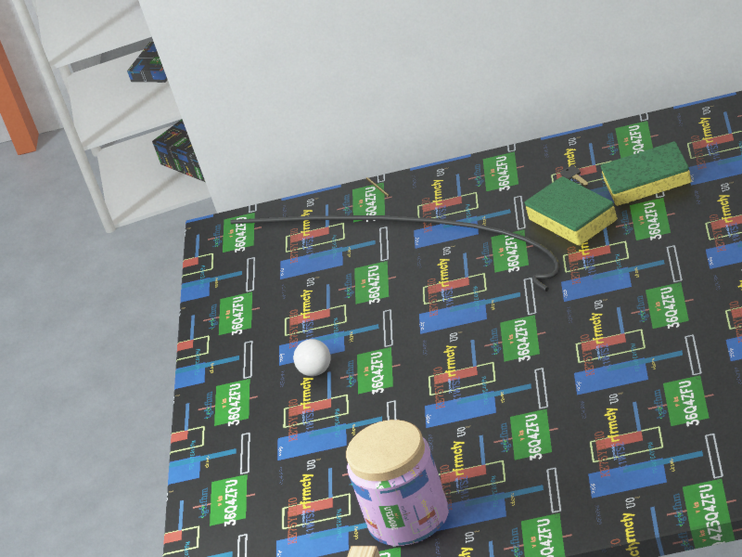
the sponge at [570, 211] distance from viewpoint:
2.94 m.
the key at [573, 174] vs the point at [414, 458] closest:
The point at [414, 458].
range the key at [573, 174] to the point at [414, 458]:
0.63 m.
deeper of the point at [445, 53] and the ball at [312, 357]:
The point at [445, 53].
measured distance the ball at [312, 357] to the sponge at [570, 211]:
0.37 m.
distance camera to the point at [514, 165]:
3.10 m.
